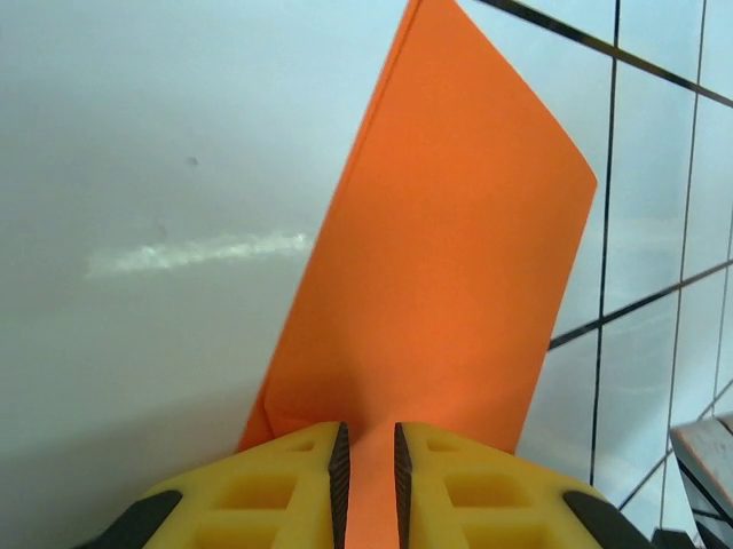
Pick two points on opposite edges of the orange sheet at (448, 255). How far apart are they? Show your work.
Real size ≈ 12.2 cm
Endpoints: (348, 522), (517, 75)
Size in pixels = √((517 - 348)² + (522 - 75)²) = 478 px
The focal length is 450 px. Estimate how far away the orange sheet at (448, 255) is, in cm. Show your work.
Depth = focal length × real size / size in pixels = 450 × 12.2 / 478 = 11.5 cm
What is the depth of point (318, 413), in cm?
9.2
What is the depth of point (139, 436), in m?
0.070
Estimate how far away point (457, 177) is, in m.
0.112
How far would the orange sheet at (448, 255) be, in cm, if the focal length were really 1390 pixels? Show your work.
Depth = focal length × real size / size in pixels = 1390 × 12.2 / 478 = 35.5 cm
